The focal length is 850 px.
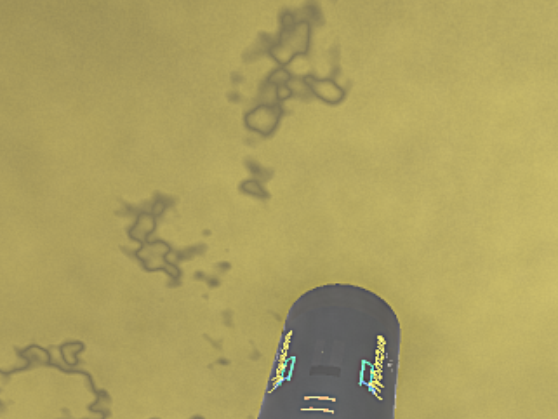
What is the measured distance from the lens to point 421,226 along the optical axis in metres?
0.300

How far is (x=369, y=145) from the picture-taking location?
0.947 ft

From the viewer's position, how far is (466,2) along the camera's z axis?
0.856 feet

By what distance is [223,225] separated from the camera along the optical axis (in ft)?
1.029

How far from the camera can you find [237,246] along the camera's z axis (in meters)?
0.317

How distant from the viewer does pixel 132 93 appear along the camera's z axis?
29.5 cm
